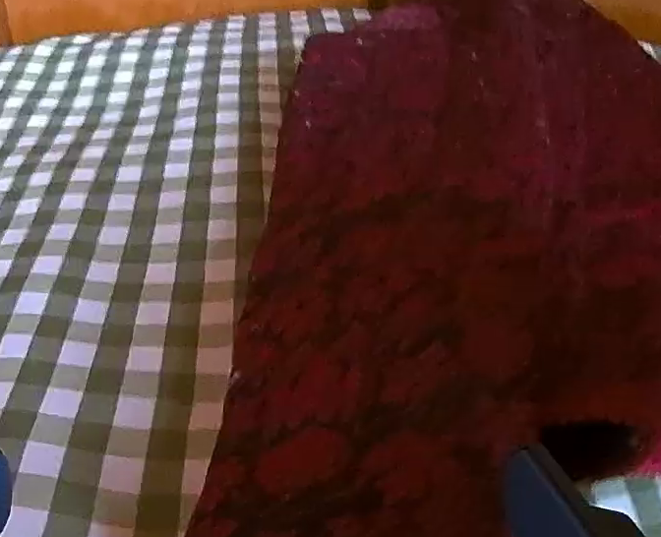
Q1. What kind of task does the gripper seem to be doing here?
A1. Handling or folding fabric

Q2. Ranking the fuzzy dark red garment @ 465,275 and point 74,157 by distance from the camera, which comes out farther?
A2. point 74,157

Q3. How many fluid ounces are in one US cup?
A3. There are 8 fluid ounces in one US cup.

Q4. Would you say point 49,273 lies more than 59 cm from where the camera is? Return a boolean.
A4. false

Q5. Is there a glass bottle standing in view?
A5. No, there is no glass bottle in view.

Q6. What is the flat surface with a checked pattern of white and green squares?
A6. It is a checked cloth covering the surface.

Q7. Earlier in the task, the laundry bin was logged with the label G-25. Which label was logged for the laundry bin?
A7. G-25

